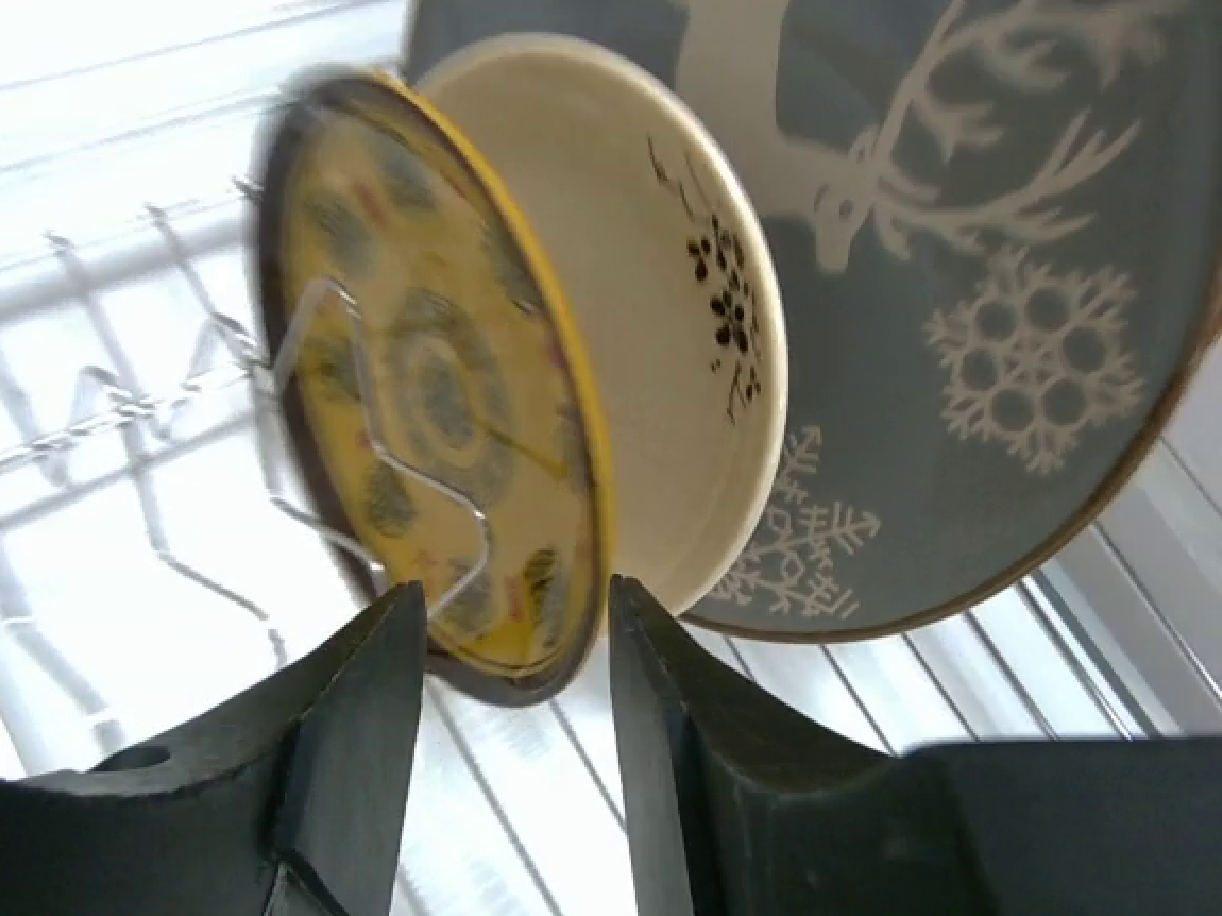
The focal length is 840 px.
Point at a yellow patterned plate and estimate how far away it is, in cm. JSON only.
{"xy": [426, 402], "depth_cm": 20.2}
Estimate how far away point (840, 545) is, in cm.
20.3
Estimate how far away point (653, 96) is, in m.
0.17
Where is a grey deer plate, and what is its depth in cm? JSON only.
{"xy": [968, 296], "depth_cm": 16.7}
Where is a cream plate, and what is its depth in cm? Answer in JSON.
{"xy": [691, 338], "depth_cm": 18.6}
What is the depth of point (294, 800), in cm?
7.2
